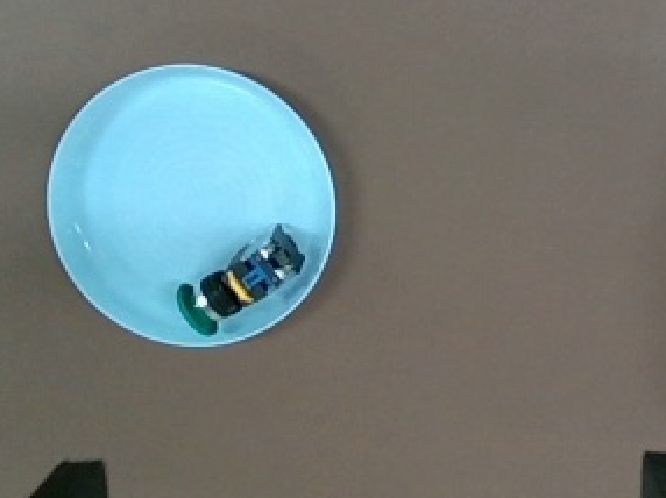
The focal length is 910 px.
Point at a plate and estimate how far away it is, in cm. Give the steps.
Location: (185, 159)
Edges: (47, 205), (334, 205)
Size in pixels = 334 − 47 = 287 px
True size ≈ 18.3 cm
Distance = focal length × true size / size in pixels = 910 × 18.3 / 287 = 58.0 cm
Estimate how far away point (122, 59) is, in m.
0.578
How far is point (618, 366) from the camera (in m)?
0.605
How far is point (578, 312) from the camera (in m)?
0.600
